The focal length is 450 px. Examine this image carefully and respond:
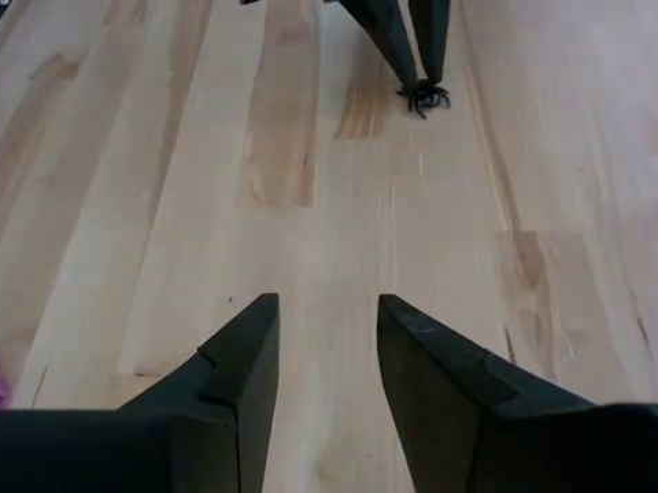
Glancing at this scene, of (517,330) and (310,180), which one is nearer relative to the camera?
(517,330)

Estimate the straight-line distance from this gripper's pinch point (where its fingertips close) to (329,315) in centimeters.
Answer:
9.8

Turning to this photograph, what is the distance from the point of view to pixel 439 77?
0.262 m

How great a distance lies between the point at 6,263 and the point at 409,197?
220 mm

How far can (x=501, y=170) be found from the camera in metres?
0.245

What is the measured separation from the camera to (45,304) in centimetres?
21.4

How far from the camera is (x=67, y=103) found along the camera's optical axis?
0.960ft

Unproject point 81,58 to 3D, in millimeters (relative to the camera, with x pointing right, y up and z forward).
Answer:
(-185, 141, 319)

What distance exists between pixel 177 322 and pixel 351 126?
15.0 cm

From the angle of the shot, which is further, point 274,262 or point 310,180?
point 310,180

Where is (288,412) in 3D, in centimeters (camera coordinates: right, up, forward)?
(-1.7, -6.9, 18.5)

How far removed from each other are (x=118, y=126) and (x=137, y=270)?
11.2 cm

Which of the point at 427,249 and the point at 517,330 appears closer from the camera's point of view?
the point at 517,330

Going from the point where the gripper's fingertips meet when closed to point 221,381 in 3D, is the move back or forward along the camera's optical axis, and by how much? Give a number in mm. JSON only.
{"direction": "back", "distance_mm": 46}

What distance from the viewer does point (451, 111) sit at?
270 mm

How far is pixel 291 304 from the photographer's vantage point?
0.690 ft

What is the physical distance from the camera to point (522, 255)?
0.219m

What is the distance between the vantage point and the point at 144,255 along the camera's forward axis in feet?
0.745

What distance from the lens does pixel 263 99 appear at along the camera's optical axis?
28.4 centimetres

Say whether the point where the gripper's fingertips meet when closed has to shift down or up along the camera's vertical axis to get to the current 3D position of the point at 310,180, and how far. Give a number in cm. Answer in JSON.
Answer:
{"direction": "up", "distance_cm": 5.5}

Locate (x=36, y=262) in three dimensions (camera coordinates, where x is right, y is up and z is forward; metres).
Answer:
(-0.157, -0.009, 0.227)

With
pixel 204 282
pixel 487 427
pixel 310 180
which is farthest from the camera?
pixel 310 180

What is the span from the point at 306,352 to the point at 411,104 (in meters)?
0.164

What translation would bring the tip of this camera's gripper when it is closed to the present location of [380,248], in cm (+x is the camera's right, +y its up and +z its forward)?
(2.3, 1.7, 11.4)

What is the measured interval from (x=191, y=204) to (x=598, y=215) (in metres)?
0.209

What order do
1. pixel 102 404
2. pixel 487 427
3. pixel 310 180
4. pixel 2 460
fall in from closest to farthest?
pixel 2 460
pixel 487 427
pixel 102 404
pixel 310 180

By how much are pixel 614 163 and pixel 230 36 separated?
0.258 metres
